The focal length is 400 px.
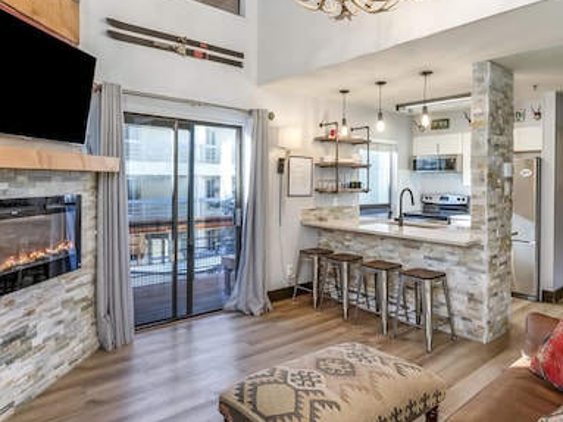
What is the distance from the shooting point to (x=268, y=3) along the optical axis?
4.50 metres

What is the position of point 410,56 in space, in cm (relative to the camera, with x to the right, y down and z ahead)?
(117, -139, 346)

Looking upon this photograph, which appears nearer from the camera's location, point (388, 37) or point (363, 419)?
point (363, 419)

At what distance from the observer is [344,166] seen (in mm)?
5526

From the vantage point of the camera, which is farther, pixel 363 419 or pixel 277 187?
pixel 277 187

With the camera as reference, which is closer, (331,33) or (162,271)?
(331,33)

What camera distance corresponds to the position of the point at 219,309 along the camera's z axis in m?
4.80

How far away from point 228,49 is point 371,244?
2790 mm

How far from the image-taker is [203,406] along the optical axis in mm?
2833

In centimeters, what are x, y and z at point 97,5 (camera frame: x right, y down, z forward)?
(-167, -189, 365)

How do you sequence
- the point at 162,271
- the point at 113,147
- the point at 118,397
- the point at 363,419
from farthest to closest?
1. the point at 162,271
2. the point at 113,147
3. the point at 118,397
4. the point at 363,419

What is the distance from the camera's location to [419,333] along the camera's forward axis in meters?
4.05

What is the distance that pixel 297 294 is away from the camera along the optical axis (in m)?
5.30

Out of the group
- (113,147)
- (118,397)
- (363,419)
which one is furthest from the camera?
(113,147)

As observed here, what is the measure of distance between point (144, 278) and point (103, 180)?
1.25 meters

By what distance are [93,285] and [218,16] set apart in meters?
3.06

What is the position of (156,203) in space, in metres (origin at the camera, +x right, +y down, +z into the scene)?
(-1.29, -0.09, 4.27)

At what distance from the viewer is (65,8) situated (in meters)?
3.13

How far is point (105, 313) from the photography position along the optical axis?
3.73 meters

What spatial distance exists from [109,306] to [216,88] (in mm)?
2430

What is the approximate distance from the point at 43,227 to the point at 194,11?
2685 millimetres

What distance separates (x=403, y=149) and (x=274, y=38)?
139 inches

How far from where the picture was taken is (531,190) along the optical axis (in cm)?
482
